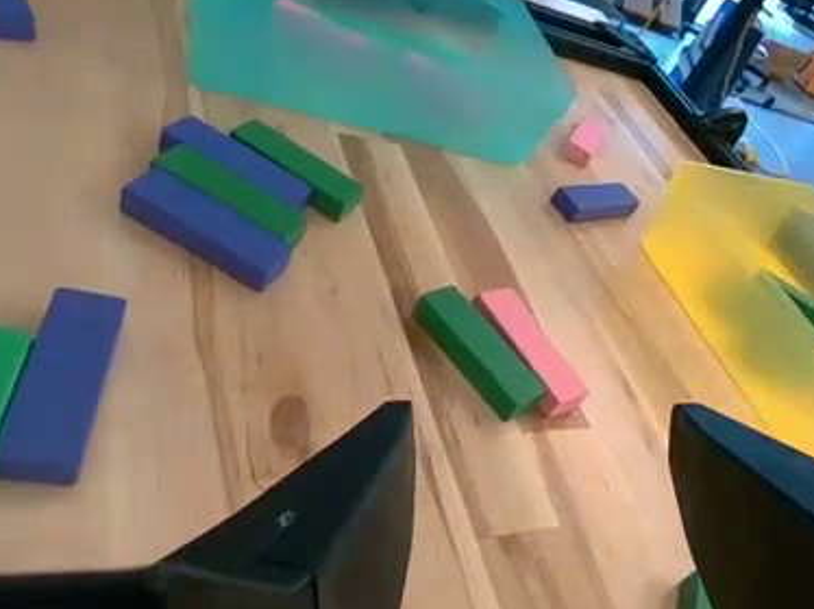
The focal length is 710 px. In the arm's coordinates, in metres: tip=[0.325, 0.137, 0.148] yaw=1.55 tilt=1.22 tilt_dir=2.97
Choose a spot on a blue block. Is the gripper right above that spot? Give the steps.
Blue block: at (53, 407)
Going straight down, the gripper lands: below the picture
Offset right in the picture: about -0.106 m
Offset up in the picture: about 0.080 m
Picture right, in the arm's axes = (cos(yaw), sin(yaw)) = (cos(1.55), sin(1.55)) = (0.021, 1.000)
Picture up, in the arm's axes = (-sin(yaw), cos(yaw)) = (-1.000, 0.021)
Move = offset right * picture right + offset up * picture up = -0.106 * (0.021, 1.000) + 0.080 * (-1.000, 0.021) = (-0.082, -0.104) m
Goal = tip + move = (0.325, 0.137) + (-0.082, -0.104) = (0.243, 0.033) m
Length of the move = sqrt((-0.082)^2 + (-0.104)^2) = 0.132 m
Lined up (within 0.02 m)? 0.132 >= 0.02, so no
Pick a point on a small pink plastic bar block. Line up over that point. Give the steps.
Small pink plastic bar block: at (503, 307)
Going straight down, the gripper lands: below the picture
Offset right in the picture: about 0.060 m
Offset up in the picture: about 0.209 m
Picture right, in the arm's axes = (cos(yaw), sin(yaw)) = (cos(1.55), sin(1.55)) = (0.021, 1.000)
Picture up, in the arm's axes = (-sin(yaw), cos(yaw)) = (-1.000, 0.021)
Move = offset right * picture right + offset up * picture up = 0.060 * (0.021, 1.000) + 0.209 * (-1.000, 0.021) = (-0.208, 0.064) m
Goal = tip + move = (0.325, 0.137) + (-0.208, 0.064) = (0.117, 0.201) m
Length of the move = sqrt((-0.208)^2 + 0.064^2) = 0.218 m
Lined up before the move (within 0.02 m)? 0.218 >= 0.02, so no
